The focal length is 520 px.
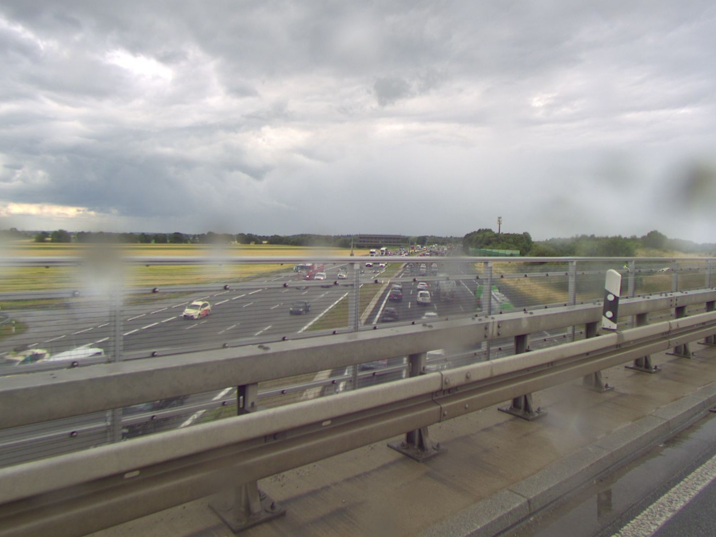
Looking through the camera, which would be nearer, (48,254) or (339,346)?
(48,254)

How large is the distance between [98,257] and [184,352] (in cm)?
4039

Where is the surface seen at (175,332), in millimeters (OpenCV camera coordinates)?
(-16933, 5767, 48157)

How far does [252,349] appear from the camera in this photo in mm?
38939

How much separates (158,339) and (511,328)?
34.0 metres

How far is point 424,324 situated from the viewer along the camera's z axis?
54869 mm

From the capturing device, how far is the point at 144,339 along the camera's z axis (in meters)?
44.7

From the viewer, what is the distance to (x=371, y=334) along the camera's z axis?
4929 cm

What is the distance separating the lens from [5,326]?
48797mm

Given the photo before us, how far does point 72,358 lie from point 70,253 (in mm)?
31254

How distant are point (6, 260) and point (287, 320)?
5562cm

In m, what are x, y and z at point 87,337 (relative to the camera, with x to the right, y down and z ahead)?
(-23.31, 5.71, 44.37)

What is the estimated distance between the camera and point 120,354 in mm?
39302

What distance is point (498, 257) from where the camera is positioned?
5.89 meters

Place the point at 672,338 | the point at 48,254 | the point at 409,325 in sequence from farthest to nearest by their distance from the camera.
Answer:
the point at 409,325 → the point at 672,338 → the point at 48,254

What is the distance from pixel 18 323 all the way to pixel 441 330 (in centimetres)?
4218

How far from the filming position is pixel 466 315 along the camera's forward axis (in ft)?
17.9

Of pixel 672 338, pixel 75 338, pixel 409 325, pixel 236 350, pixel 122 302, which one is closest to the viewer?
pixel 122 302

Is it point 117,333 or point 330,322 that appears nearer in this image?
point 117,333

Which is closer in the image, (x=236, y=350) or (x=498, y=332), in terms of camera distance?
(x=236, y=350)

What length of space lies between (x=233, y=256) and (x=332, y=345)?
3694cm

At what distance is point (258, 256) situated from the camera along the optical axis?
381 cm

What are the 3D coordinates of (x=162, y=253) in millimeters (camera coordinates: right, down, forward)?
(-1272, -92, 3349)
